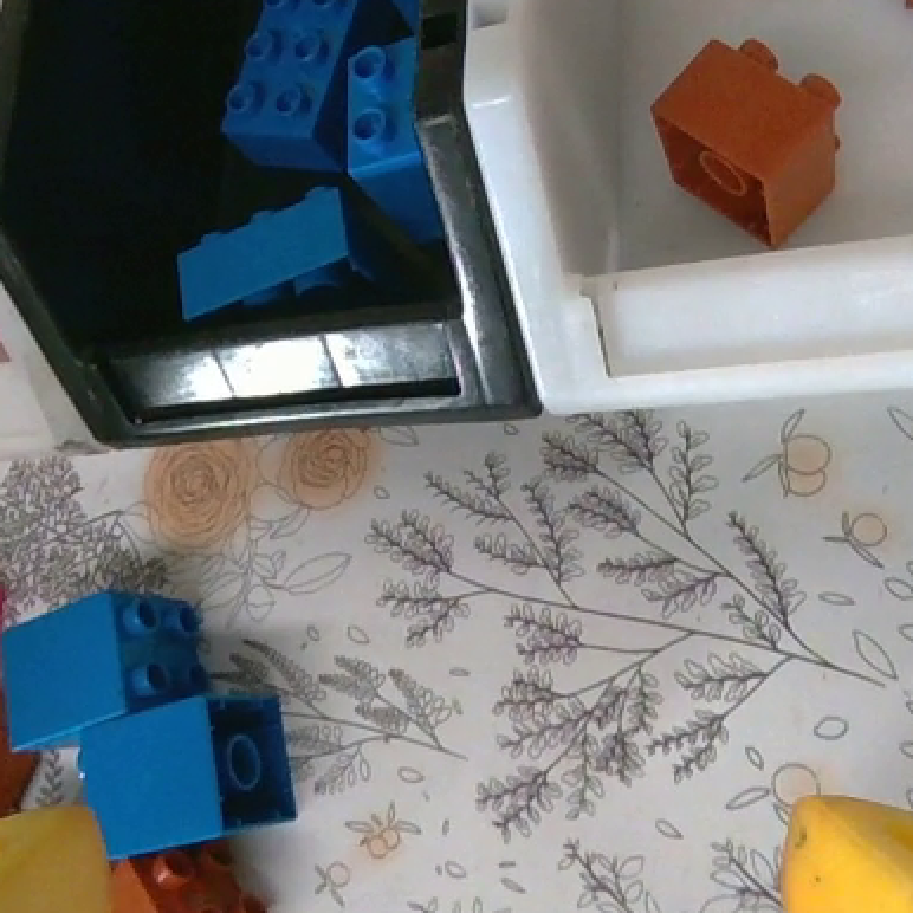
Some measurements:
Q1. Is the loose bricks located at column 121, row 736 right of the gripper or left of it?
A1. left

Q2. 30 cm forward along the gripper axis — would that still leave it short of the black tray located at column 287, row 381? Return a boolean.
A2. False

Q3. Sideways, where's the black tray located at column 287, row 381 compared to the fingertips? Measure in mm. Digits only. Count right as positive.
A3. -34

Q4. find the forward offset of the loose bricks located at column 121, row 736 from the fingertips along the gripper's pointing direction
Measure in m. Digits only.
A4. 0.106

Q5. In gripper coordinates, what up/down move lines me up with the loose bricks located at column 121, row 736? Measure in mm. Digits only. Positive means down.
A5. 72

